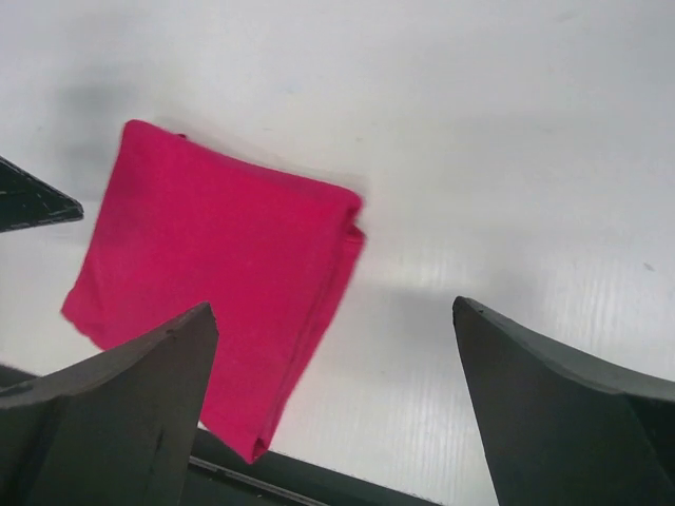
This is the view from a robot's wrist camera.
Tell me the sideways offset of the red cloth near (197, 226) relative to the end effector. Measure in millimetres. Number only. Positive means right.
-122
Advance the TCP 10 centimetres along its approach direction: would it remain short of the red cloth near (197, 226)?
Yes.
